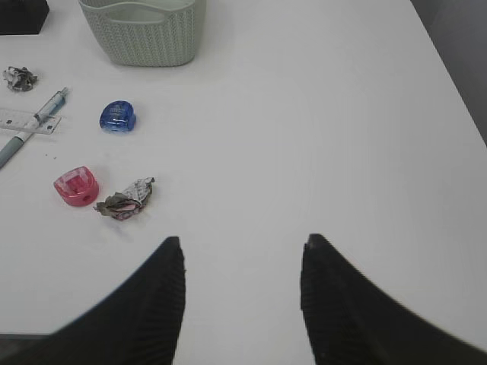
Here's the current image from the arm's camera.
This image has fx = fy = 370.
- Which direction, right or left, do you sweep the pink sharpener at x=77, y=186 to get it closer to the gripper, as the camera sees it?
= right
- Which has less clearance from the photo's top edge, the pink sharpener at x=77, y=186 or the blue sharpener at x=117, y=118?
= the blue sharpener
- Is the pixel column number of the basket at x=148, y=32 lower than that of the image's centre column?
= yes
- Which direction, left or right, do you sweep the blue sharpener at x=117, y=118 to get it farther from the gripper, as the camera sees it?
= left
